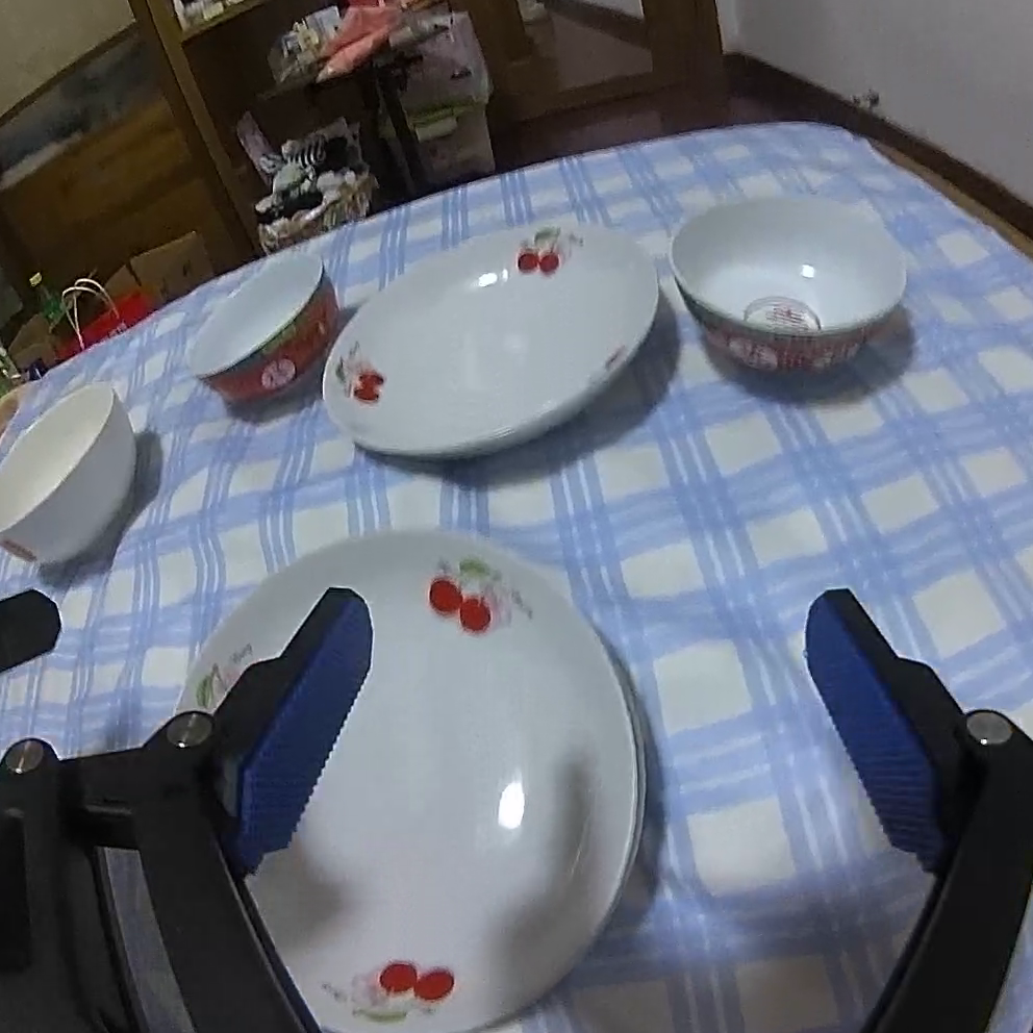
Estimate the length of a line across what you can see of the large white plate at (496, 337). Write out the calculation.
Actual span ≈ 18.2 cm
Edges: (329, 411), (656, 273)
Apparent span = √((656 − 329)² + (411 − 273)²) = 355 px
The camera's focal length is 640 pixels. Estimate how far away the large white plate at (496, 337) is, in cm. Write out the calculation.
Depth = focal length × actual span ÷ apparent span = 640 × 18.2 ÷ 355 = 32.8 cm
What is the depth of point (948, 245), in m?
0.360
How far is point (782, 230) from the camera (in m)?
0.321
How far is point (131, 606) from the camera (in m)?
0.276
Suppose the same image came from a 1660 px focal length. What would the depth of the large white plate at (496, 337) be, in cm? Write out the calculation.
Depth = focal length × actual span ÷ apparent span = 1660 × 18.2 ÷ 355 = 85.1 cm
